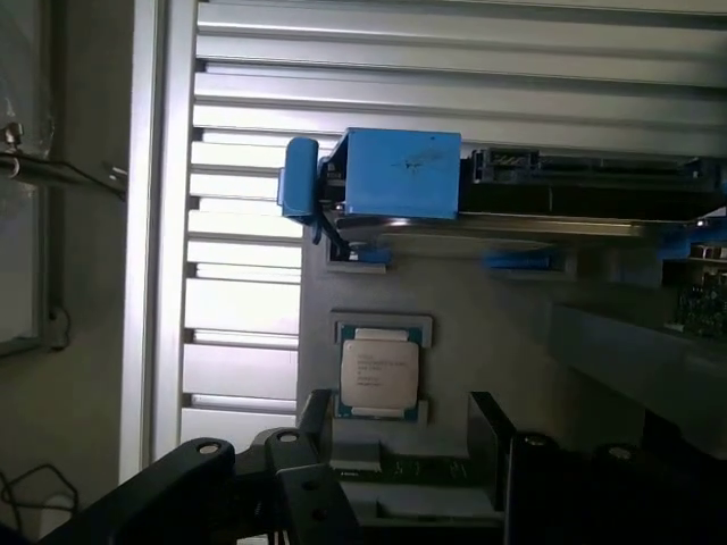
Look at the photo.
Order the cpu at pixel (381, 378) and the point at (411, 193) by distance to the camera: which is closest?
point at (411, 193)
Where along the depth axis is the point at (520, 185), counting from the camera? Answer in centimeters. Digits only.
10.7
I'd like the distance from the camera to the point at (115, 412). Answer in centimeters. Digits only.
110.4
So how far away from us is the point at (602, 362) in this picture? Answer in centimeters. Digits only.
19.4
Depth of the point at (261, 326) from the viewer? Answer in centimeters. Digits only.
26.6
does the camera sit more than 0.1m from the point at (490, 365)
yes
